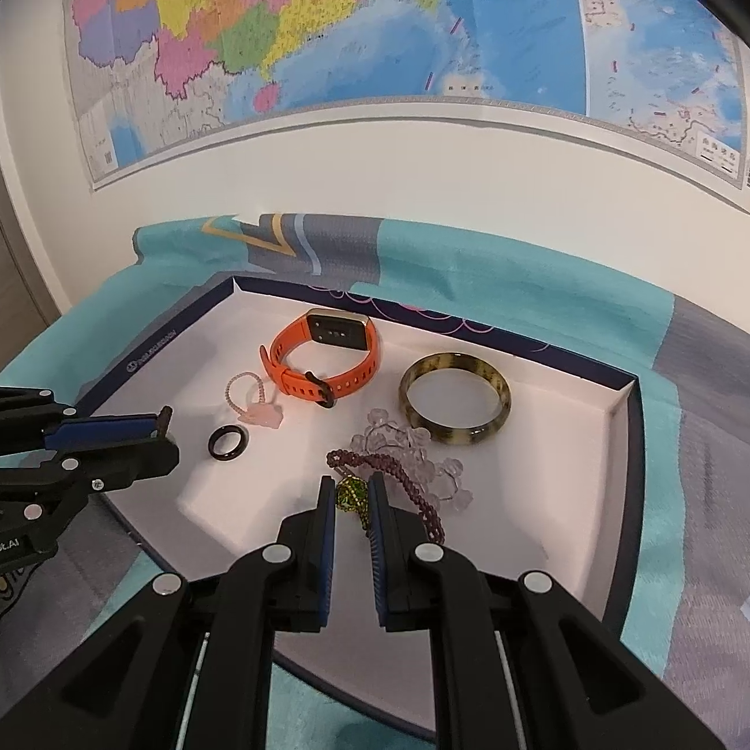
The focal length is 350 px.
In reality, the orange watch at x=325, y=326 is 0.068 m wide.
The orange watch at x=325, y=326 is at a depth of 0.224 m.
